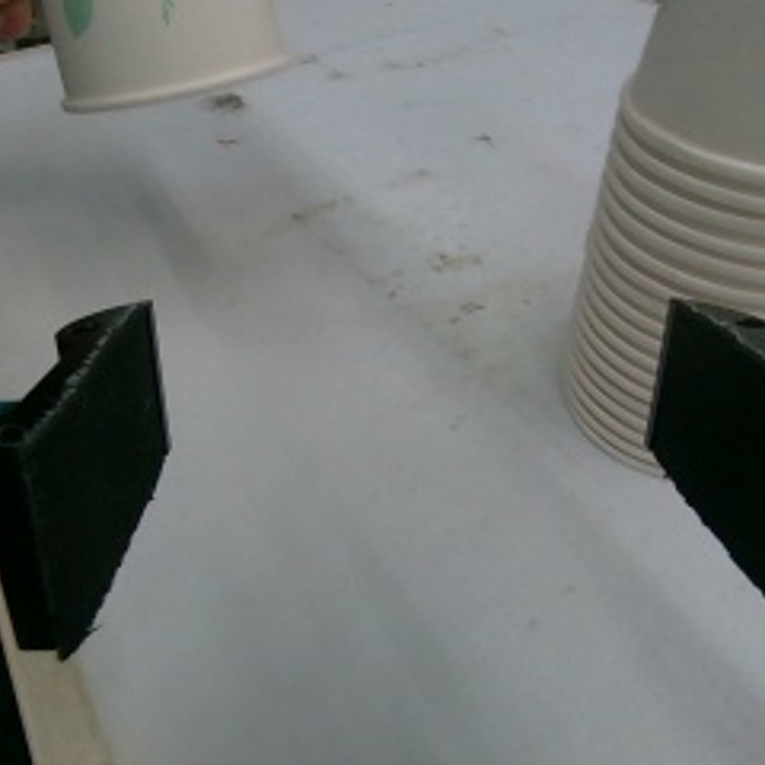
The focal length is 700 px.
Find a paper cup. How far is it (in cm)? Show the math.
Position in the image: (145, 52)
Endpoints: (55, 55), (288, 55)
Apparent size = 288 - 55 = 233 px
True size ≈ 6.5 cm
Distance from the camera = focal length · true size / apparent size = 700 · 6.5 / 233 = 19.5 cm
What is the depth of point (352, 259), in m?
0.283
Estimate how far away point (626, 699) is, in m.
0.154
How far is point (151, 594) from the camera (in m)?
0.178
